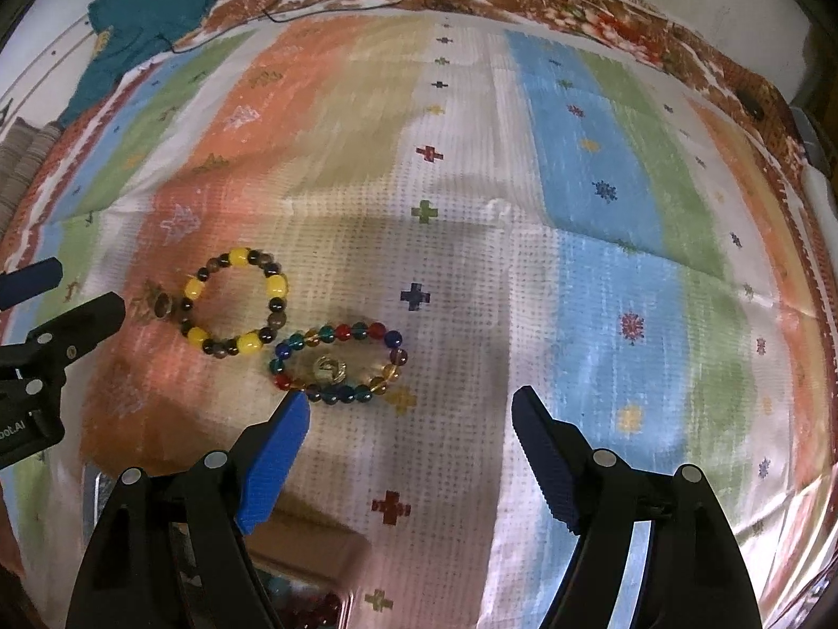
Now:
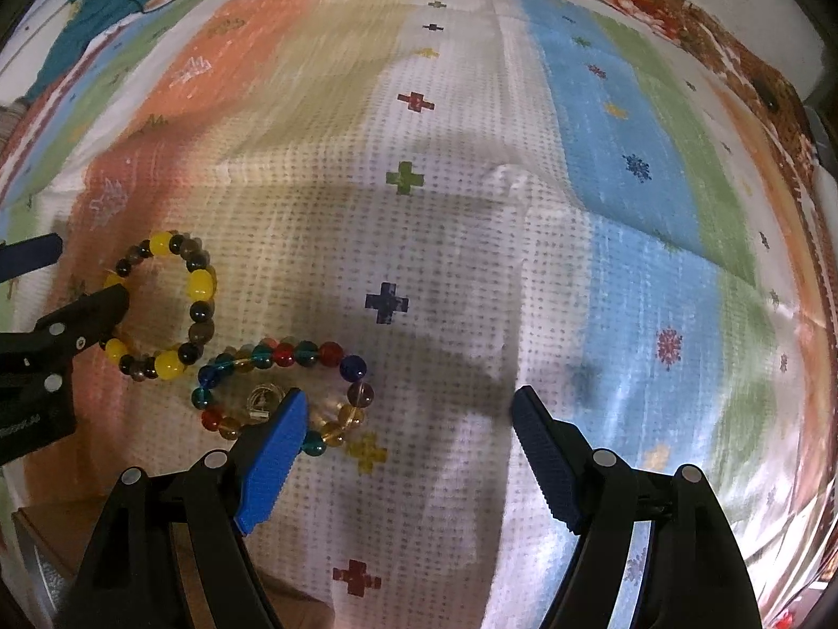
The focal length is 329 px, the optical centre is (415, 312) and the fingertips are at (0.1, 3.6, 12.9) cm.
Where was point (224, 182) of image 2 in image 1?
[288, 212]
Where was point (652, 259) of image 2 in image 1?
[612, 260]
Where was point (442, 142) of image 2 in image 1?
[450, 184]
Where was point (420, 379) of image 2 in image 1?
[440, 346]
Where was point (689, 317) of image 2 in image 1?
[650, 304]
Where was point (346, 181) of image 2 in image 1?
[382, 214]
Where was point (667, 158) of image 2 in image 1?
[634, 179]
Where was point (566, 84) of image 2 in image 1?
[547, 129]
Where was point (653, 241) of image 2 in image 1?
[612, 247]
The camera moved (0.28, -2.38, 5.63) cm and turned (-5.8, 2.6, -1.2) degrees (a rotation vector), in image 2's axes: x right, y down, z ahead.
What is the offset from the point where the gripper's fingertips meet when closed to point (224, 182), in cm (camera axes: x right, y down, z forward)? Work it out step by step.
Same point in image 1: (288, 212)
Lens distortion: too large to triangulate
Depth by eye ≈ 13.6 cm
Right of the camera ≈ -9.6 cm
Down from the camera ≈ -6.5 cm
Offset = (right, down, depth) - fingertips = (-9.6, -6.5, 13.6) - (0.1, 3.6, 12.9) = (-9.7, -10.1, 0.7) cm
Would closing now pinch that exact spot? no
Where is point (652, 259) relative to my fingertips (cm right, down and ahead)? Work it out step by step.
Same point in image 1: (612, 260)
Lens distortion: too large to triangulate
Depth by eye ≈ 13.6 cm
Right of the camera ≈ 12.2 cm
Down from the camera ≈ -2.7 cm
Offset = (right, down, depth) - fingertips = (12.2, -2.7, 13.6) - (0.1, 3.6, 12.9) = (12.1, -6.3, 0.7) cm
Would closing now pinch that exact spot? no
